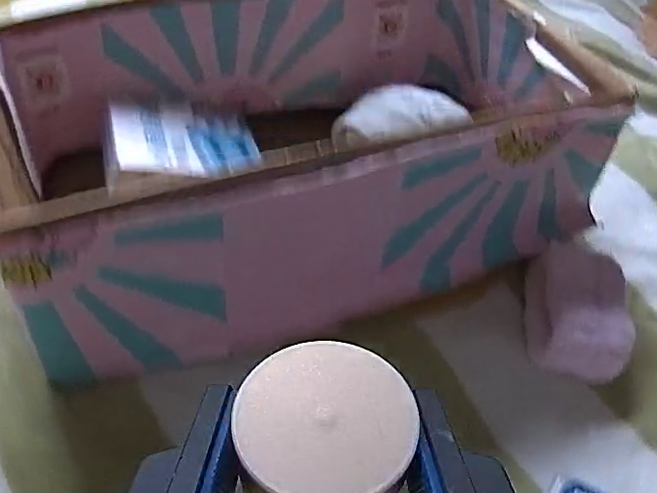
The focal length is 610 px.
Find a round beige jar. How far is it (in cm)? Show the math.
Position in the image: (322, 441)
Endpoints: (230, 416), (406, 471)
Apparent size = sqrt((406 - 230)**2 + (471 - 416)**2) = 184 px
Physical size ~ 3.0 cm
Distance from the camera = focal length * physical size / apparent size = 610 * 3.0 / 184 = 9.9 cm
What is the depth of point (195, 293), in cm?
23.9
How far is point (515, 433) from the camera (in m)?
0.28
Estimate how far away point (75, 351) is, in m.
0.23
